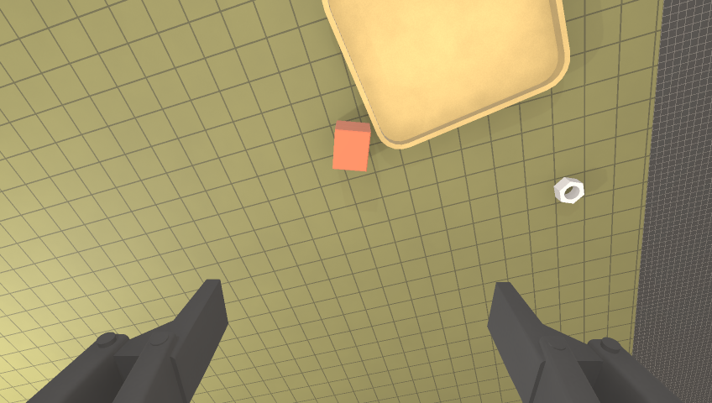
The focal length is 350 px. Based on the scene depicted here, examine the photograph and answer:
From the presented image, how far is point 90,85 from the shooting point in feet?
0.882

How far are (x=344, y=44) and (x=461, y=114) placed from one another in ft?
0.342

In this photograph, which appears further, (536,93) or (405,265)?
(405,265)

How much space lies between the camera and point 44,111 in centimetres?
27.7

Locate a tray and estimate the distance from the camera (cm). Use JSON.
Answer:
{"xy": [447, 59], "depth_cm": 25.8}

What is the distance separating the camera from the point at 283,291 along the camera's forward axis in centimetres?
35.9

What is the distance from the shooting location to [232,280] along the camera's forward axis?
1.156 ft

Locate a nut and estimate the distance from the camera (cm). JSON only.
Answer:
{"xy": [573, 194], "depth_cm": 30.5}

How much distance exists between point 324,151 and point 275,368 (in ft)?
0.900

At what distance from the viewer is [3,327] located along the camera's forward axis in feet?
1.251

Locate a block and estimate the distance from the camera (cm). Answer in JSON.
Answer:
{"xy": [351, 145], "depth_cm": 26.1}

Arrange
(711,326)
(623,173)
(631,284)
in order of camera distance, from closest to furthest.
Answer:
(623,173) → (631,284) → (711,326)

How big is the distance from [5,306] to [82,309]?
0.080 metres

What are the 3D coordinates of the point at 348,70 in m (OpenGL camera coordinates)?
(-0.006, 0.099, -0.264)

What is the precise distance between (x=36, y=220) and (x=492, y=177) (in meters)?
0.413

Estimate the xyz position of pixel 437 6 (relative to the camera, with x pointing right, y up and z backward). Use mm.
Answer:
(56, 135, -243)

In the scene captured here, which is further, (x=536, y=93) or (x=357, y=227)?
(x=357, y=227)

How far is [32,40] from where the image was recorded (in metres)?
0.255

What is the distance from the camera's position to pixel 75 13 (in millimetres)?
247

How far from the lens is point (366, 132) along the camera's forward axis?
257 mm
